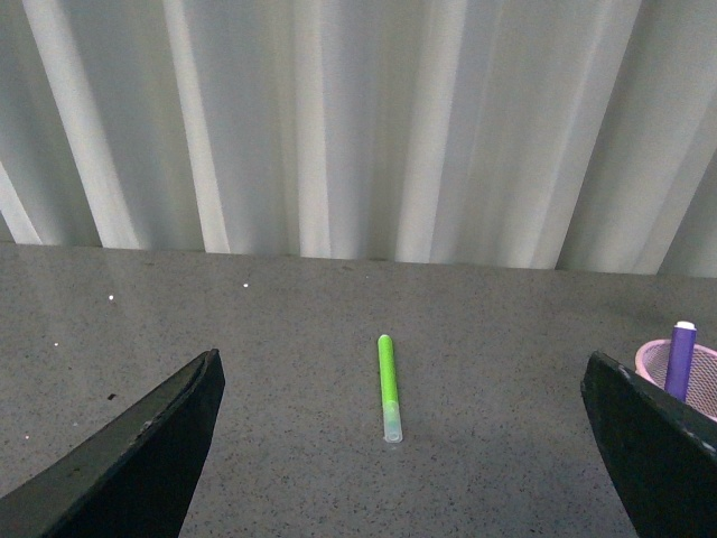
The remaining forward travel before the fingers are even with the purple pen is 8.5 inches.
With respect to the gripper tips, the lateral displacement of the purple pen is 10.3 inches to the right.
